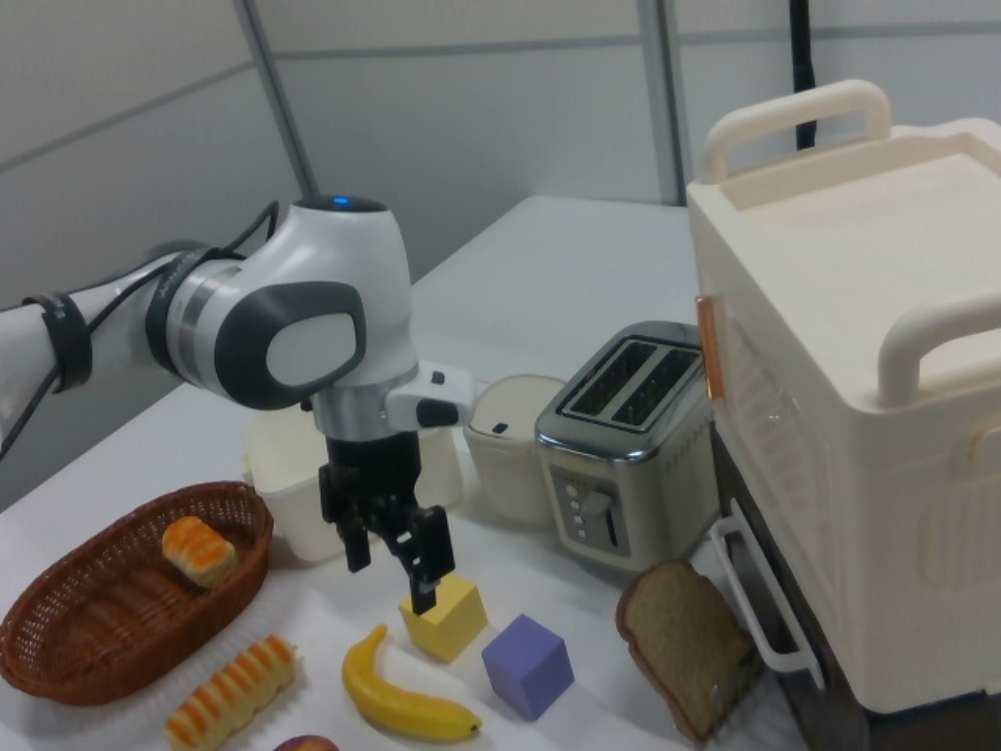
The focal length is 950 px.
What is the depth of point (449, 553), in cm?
76.8
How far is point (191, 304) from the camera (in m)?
0.640
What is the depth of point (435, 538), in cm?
76.0
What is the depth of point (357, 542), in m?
0.852
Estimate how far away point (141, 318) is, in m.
0.675
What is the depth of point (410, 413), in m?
0.725
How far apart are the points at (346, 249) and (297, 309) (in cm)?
6.1
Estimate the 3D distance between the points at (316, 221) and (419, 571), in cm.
29.8
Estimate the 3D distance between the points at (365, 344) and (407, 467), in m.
0.120
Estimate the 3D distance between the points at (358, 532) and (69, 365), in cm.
30.3
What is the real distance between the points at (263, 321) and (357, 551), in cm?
30.9
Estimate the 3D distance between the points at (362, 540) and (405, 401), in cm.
19.5
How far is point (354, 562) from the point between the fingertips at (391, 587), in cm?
4.5
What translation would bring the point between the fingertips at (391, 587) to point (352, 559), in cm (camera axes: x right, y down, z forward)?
-3.7, -2.1, 1.7
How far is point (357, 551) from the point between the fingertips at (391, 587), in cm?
4.7
